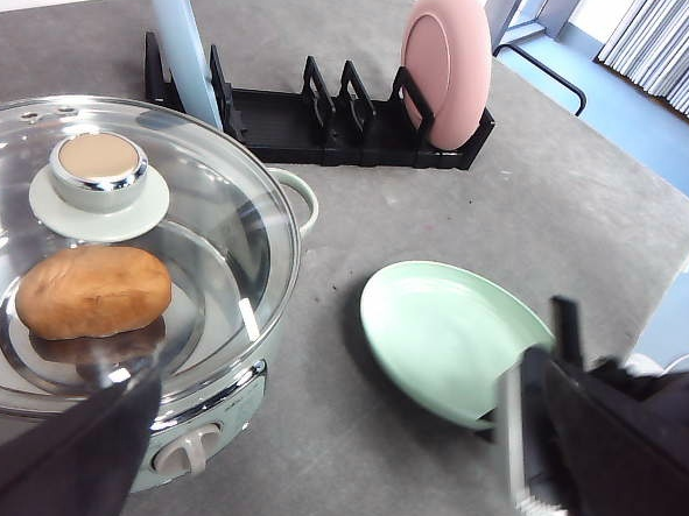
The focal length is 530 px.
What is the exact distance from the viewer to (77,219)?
28.5 cm

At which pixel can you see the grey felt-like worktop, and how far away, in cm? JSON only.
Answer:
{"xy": [532, 204], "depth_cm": 71.1}

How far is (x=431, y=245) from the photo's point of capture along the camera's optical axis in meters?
0.61

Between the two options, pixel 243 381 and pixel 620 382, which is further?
pixel 620 382

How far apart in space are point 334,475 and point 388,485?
0.04 metres

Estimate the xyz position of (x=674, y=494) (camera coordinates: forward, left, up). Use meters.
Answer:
(0.072, -0.045, -0.032)

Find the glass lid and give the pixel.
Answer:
(192, 227)

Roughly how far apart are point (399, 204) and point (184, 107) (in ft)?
0.87

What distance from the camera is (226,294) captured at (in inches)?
16.72

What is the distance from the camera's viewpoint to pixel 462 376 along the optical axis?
1.631ft

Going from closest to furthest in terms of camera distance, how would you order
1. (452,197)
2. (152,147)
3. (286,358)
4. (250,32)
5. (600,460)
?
(600,460) < (152,147) < (286,358) < (452,197) < (250,32)

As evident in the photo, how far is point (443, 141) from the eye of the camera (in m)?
0.65

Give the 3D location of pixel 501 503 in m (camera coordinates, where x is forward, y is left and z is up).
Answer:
(0.429, -0.127, -0.199)

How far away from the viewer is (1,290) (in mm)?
381

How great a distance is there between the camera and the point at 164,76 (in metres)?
0.62

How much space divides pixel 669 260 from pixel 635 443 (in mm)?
750

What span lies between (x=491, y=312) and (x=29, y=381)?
1.367 ft

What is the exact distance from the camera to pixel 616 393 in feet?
0.31

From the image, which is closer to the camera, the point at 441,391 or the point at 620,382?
the point at 620,382
